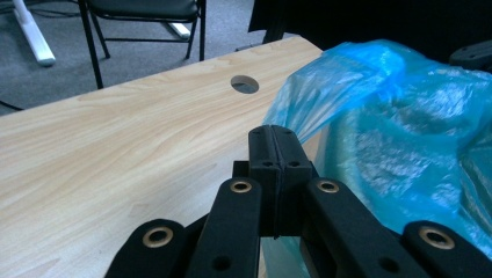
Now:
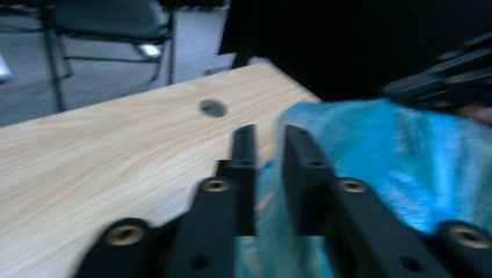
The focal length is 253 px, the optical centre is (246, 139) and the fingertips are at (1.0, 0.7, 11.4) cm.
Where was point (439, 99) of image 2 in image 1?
out of view
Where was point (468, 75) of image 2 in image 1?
out of view
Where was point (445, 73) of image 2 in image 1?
out of view
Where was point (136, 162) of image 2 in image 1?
[170, 137]
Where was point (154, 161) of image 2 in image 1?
[188, 137]
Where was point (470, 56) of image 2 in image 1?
out of view
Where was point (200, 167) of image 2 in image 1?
[231, 143]
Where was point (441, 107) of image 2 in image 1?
out of view
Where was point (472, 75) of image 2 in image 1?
out of view
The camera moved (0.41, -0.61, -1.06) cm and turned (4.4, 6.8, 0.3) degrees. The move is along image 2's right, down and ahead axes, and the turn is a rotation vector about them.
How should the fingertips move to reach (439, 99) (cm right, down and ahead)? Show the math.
Same point in image 1: out of view, so can't triangulate
Estimated depth ≈ 21.5 cm
Right of the camera ≈ 16.6 cm
Down from the camera ≈ -3.5 cm
Offset = (right, down, depth) - fingertips = (16.6, -3.5, 21.5) - (1.0, 0.7, 11.4) = (15.6, -4.2, 10.1) cm
Between the fingers? no
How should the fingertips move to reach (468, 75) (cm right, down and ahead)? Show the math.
Same point in image 1: out of view, so can't triangulate
Estimated depth ≈ 20.7 cm
Right of the camera ≈ 18.4 cm
Down from the camera ≈ -5.3 cm
Offset = (right, down, depth) - fingertips = (18.4, -5.3, 20.7) - (1.0, 0.7, 11.4) = (17.4, -6.0, 9.3) cm
Between the fingers? no
